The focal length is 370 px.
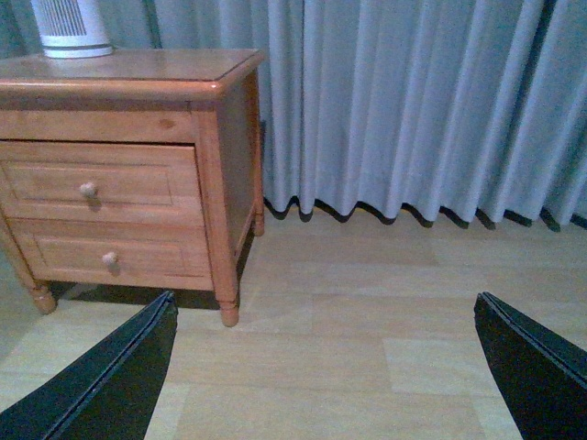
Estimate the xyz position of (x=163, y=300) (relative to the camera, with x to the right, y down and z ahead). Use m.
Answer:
(-0.034, 0.020, 0.095)

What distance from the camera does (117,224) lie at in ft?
2.089

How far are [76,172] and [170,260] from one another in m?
0.212

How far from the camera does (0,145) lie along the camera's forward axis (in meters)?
0.572

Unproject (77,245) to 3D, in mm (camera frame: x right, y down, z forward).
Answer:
(-398, 38, 667)

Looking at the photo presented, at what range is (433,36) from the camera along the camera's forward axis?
2.606 feet

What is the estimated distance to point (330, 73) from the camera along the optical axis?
873mm

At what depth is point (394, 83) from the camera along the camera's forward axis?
882mm

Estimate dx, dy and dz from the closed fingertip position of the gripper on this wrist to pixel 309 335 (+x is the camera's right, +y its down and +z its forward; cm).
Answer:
(2.6, 21.4, 67.9)

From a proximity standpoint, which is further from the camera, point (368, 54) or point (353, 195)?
point (353, 195)

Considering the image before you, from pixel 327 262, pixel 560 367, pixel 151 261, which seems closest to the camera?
pixel 560 367

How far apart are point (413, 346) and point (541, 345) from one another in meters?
0.737

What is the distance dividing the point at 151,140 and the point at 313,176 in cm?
51.9

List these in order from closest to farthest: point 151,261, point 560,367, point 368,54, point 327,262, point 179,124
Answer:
1. point 560,367
2. point 179,124
3. point 151,261
4. point 368,54
5. point 327,262

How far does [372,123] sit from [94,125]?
647mm

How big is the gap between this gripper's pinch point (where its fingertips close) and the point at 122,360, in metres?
0.051

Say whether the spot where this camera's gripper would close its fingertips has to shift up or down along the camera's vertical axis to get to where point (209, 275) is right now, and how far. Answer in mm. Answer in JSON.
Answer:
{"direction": "down", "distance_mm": 71}

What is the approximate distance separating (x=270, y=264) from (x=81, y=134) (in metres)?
0.572

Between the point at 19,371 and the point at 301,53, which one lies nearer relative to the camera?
the point at 19,371

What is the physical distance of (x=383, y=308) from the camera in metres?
0.850

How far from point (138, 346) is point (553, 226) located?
138.4 cm

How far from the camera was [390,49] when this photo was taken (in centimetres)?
83.5

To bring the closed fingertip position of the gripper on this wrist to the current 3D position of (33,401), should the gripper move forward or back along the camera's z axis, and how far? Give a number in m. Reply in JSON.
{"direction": "back", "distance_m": 0.037}

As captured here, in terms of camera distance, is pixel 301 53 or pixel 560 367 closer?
pixel 560 367

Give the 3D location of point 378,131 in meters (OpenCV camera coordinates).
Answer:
(0.222, -0.244, 0.956)

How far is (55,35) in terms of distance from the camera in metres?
0.669

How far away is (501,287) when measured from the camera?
90.6 centimetres
